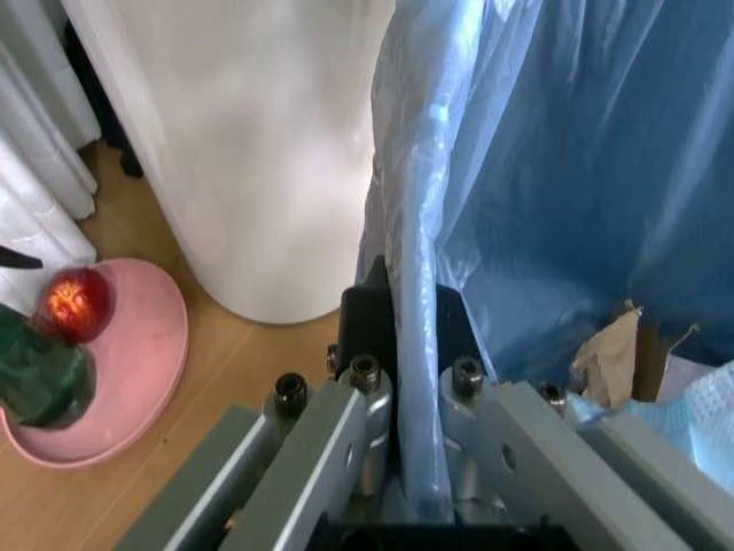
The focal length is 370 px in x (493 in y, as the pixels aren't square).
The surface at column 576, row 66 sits 18.4 centimeters from the camera.
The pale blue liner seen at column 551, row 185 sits 21.8 centimeters from the camera.
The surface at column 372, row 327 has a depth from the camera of 10.7 centimeters.
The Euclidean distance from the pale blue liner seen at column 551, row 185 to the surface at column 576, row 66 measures 5.2 centimeters.
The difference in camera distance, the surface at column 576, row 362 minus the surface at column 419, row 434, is 14.2 centimeters.
